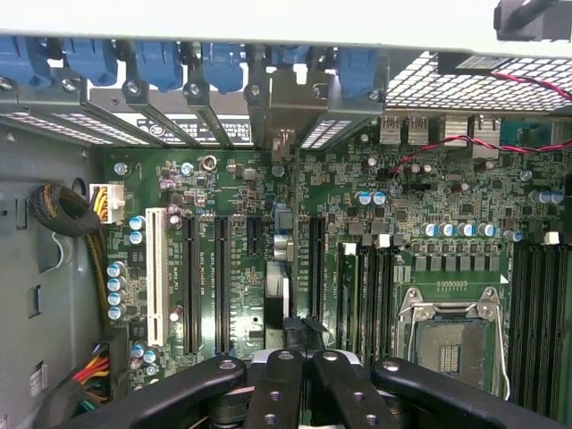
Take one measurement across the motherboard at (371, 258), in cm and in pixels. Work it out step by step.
Actual size ~ 27.4 cm
Opposite edges: (108, 253), (514, 261)
Apparent size = sqrt((514 - 108)**2 + (261 - 253)**2) = 406 px
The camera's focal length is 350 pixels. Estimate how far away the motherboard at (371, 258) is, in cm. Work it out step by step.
Distance = focal length * actual size / apparent size = 350 * 27.4 / 406 = 23.6 cm
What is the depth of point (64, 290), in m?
0.191
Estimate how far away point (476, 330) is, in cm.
24.4
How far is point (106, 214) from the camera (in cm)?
19.9
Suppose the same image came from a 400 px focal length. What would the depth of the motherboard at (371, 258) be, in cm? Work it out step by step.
Distance = focal length * actual size / apparent size = 400 * 27.4 / 406 = 27.0 cm
